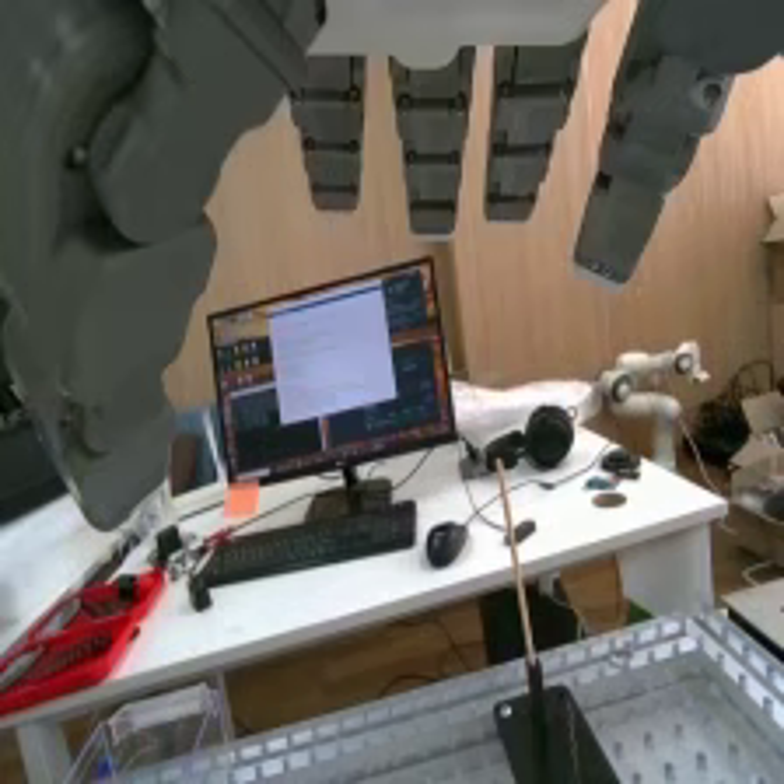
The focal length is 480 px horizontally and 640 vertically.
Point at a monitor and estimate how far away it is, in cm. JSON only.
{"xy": [348, 372], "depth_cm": 110.4}
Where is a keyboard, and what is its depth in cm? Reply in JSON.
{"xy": [267, 554], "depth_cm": 95.4}
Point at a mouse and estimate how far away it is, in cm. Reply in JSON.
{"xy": [446, 540], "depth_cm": 81.1}
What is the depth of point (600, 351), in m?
2.742
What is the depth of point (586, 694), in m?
0.422
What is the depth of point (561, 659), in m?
0.464
